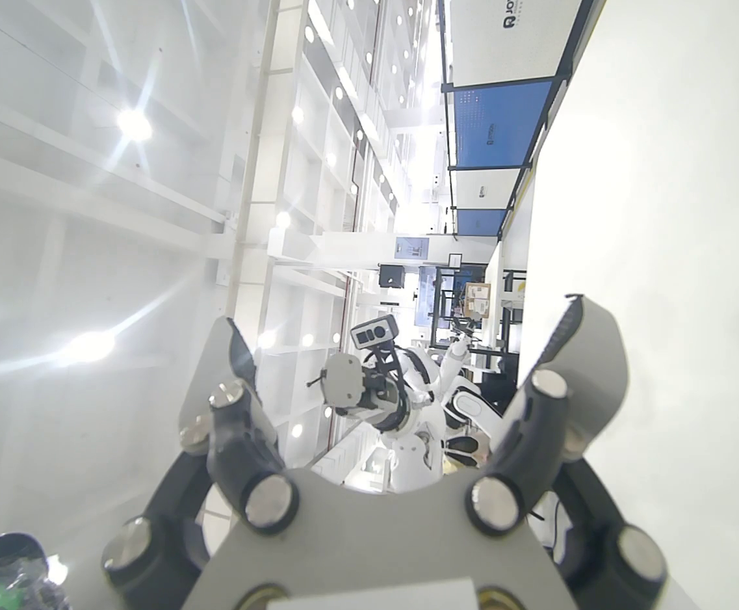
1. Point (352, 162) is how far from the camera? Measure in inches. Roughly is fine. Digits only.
341
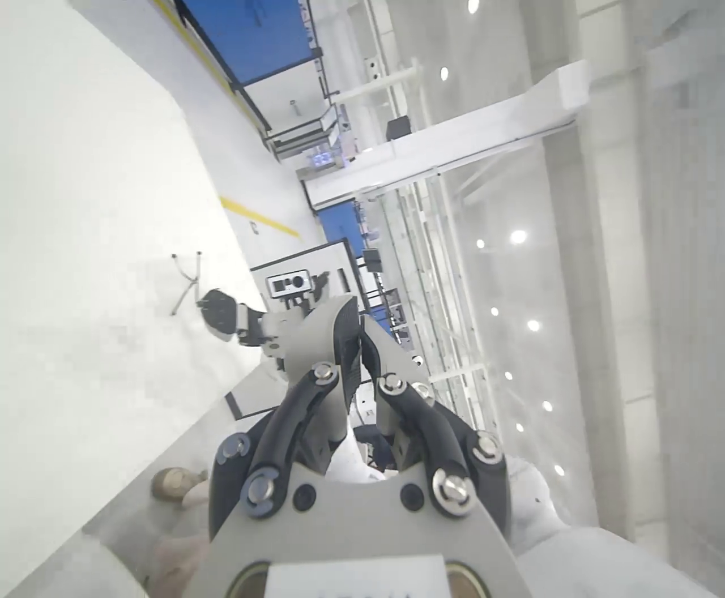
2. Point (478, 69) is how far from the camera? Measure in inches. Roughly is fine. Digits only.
129
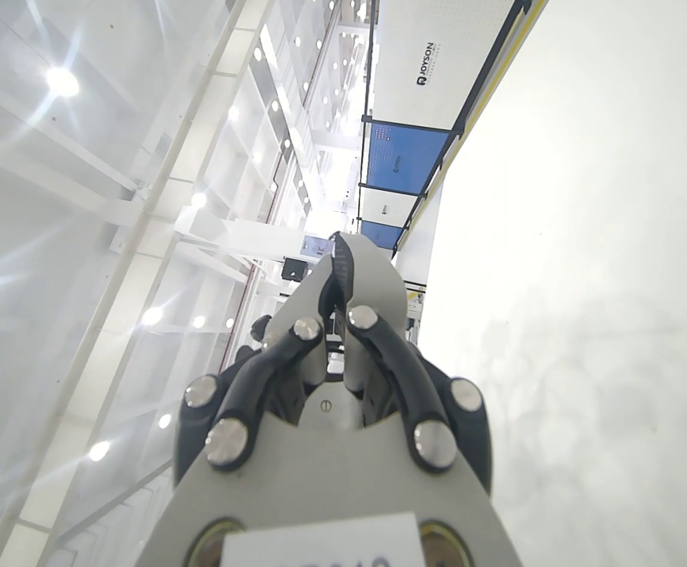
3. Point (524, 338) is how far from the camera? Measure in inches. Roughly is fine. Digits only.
9
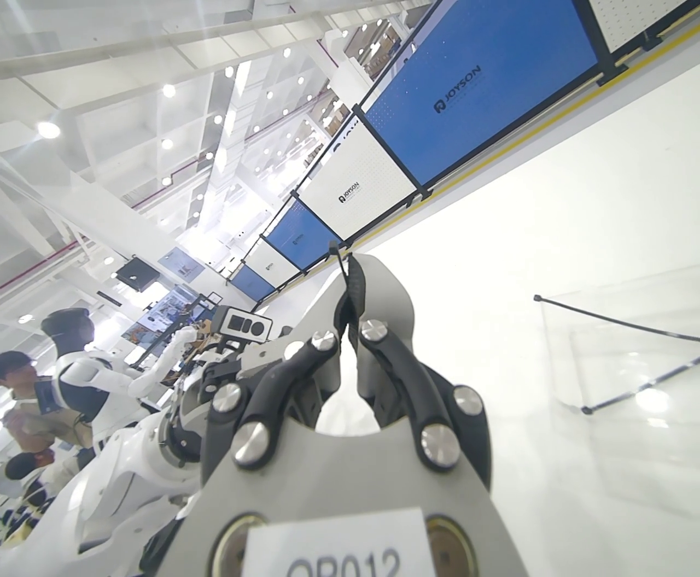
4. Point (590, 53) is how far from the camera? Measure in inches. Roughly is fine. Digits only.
60
